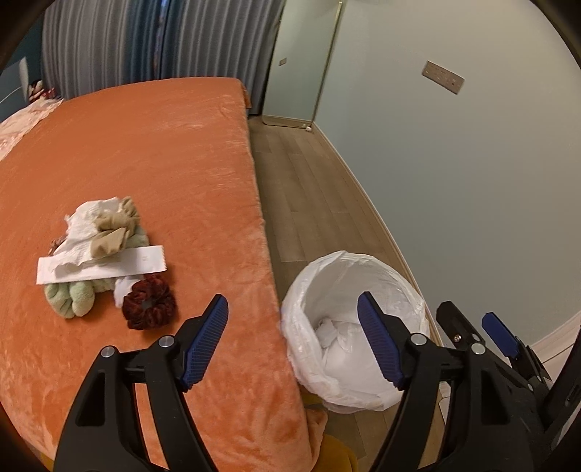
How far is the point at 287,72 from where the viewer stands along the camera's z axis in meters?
1.546

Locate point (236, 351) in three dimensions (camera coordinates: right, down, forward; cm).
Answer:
(-7.1, 15.0, 25.7)

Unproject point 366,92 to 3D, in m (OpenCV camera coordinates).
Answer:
(0.485, -0.924, 1.170)

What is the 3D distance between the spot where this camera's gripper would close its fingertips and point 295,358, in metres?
0.169

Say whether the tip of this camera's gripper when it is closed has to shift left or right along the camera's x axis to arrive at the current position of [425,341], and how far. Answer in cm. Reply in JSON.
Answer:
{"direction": "right", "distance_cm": 5.4}

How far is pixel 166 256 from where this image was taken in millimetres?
316

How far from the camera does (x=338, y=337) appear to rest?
0.485m

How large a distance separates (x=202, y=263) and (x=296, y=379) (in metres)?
0.221

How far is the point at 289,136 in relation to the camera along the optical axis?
172.7 centimetres

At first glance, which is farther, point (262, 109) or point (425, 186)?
point (262, 109)

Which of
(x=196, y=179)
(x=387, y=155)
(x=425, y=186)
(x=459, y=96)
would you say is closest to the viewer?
(x=196, y=179)

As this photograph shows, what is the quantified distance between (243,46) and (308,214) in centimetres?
147.2

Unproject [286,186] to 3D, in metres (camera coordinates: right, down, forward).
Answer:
(-0.027, -0.289, 1.277)

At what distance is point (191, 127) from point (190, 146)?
0.130 m

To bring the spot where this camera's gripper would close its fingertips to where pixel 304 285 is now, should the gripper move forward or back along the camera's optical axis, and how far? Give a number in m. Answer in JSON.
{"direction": "forward", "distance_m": 0.160}

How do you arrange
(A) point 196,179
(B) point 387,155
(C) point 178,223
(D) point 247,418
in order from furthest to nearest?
(B) point 387,155 > (A) point 196,179 > (C) point 178,223 > (D) point 247,418

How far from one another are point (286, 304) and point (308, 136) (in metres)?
1.822

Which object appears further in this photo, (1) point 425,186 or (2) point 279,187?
(2) point 279,187

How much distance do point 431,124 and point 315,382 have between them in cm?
107.3

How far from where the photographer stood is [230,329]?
274 mm

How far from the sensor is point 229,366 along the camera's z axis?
0.241m

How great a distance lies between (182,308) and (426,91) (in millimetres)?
1219

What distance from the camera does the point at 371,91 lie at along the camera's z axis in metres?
1.121

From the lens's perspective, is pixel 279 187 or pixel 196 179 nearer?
pixel 196 179

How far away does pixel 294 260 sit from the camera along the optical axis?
0.958 m

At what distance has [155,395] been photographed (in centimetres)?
4.7

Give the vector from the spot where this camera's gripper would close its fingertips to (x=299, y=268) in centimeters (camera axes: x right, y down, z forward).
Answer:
(3.5, 10.4, 80.6)
